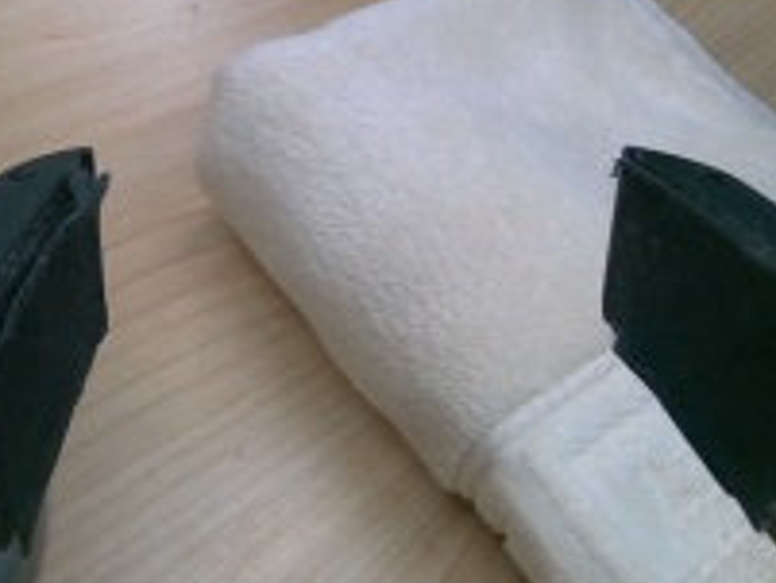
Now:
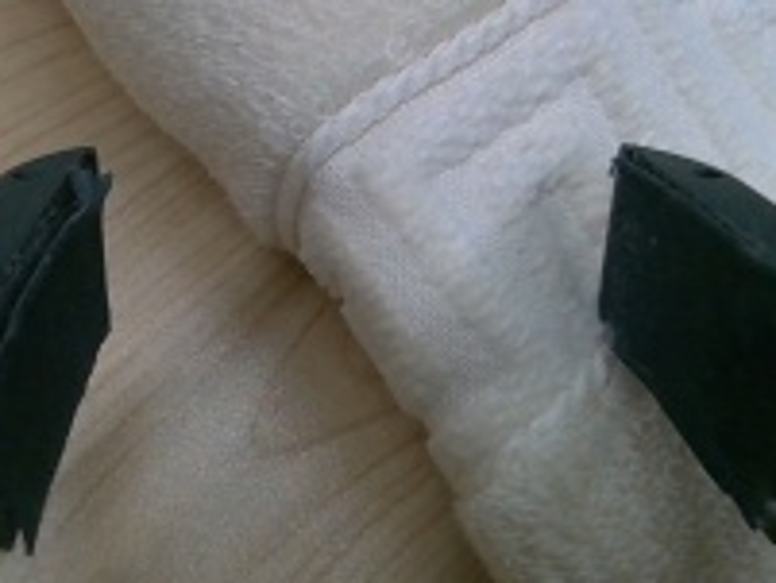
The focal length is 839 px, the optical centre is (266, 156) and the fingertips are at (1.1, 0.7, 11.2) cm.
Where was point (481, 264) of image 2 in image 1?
[602, 519]
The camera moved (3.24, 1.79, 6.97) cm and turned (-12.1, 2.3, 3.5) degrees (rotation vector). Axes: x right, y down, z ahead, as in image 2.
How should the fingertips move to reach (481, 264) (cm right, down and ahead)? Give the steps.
In image 1: (602, 519)
Lens distortion: small
Corrected for the turn = (602, 519) rotated by (12.1, -2.3, -3.5) degrees = (559, 302)
Parallax in x = 559 - 481 = 78 px
Pixels from centre = 559 - 266 = 293 px
Depth = (focal length × move right - pixels from centre × move ahead) / parallax = (839 × 3.24 - 293 × 6.97) / 78 = (2718.36 - 2042.21) / 78 = 676.15 / 78 = 8.7 cm
Right of the camera = (x - centre x) × depth / focal length = (481 - 266) × 8.7 / 839 = 2.2 cm
Down from the camera = (y - centre y) × depth / focal length = (264 - 156) × 8.7 / 839 = 1.1 cm
From the fingertips = (right, down, depth) - fingertips = (2.2, 1.1, 8.7) - (1.1, 0.7, 11.2) = (1.1, 0.4, -2.5) cm
If I closed now, would that point be between the fingertips? maybe
